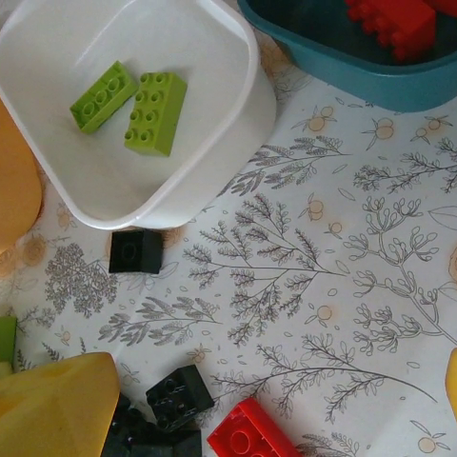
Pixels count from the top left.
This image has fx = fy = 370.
- Reading the picture as a north-up map, is the red lego near [247, 438] further north than the lone black brick near [134, 251]?
- no
- Shifting the gripper to the camera's left: is that moving closer to the lone black brick near [134, 251]?
- yes
- Sweeping upward from the bottom border of the picture, would the red lego near [247, 438] be reached before the lone black brick near [134, 251]?
- yes
- Would pushing the red lego near [247, 438] to the right, as seen from the camera, move it toward the lone black brick near [134, 251]?
- no
